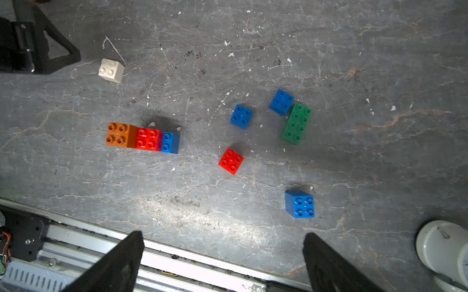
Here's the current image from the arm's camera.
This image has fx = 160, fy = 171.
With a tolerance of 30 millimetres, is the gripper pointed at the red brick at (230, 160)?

No.

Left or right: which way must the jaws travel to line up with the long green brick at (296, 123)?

right

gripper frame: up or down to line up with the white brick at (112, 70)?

up

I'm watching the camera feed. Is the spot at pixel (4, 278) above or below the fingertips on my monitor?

Below.

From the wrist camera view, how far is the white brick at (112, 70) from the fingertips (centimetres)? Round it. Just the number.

34

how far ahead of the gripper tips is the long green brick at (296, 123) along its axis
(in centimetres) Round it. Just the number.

21

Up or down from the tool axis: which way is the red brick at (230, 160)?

down

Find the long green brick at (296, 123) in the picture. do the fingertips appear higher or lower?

Lower.

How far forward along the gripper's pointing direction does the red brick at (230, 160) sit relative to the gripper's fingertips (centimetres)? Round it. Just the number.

17

